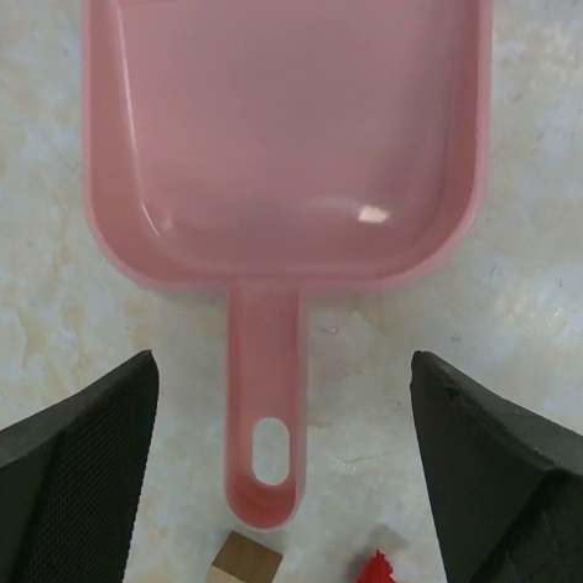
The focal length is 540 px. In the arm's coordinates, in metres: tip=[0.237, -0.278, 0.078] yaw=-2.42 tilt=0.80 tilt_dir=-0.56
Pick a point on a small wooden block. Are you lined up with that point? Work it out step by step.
Small wooden block: at (246, 567)
Spot straight below the gripper: (329, 330)
Error right in the image: about -0.031 m
Error up in the image: about -0.097 m
Image right, in the arm's axes = (cos(yaw), sin(yaw)) = (cos(-2.42), sin(-2.42)) = (-0.751, -0.661)
Image up, in the arm's axes = (-sin(yaw), cos(yaw)) = (0.661, -0.751)
Move = error right * image right + error up * image up = -0.031 * (-0.751, -0.661) + (-0.097) * (0.661, -0.751) = (-0.041, 0.093) m
Goal = tip + move = (0.237, -0.278) + (-0.041, 0.093) = (0.196, -0.185) m
Length of the move = sqrt((-0.041)^2 + 0.093^2) = 0.102 m
Lined up (within 0.02 m)? 0.102 >= 0.02, so no
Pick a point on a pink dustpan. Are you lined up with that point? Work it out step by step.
Pink dustpan: at (284, 136)
Spot straight below the gripper: (329, 330)
Error right in the image: about -0.017 m
Error up in the image: about 0.074 m
Image right, in the arm's axes = (cos(yaw), sin(yaw)) = (cos(-2.42), sin(-2.42)) = (-0.751, -0.661)
Image up, in the arm's axes = (-sin(yaw), cos(yaw)) = (0.661, -0.751)
Move = error right * image right + error up * image up = -0.017 * (-0.751, -0.661) + 0.074 * (0.661, -0.751) = (0.062, -0.044) m
Goal = tip + move = (0.237, -0.278) + (0.062, -0.044) = (0.299, -0.322) m
Length of the move = sqrt(0.062^2 + (-0.044)^2) = 0.076 m
Lined up (within 0.02 m)? 0.076 >= 0.02, so no
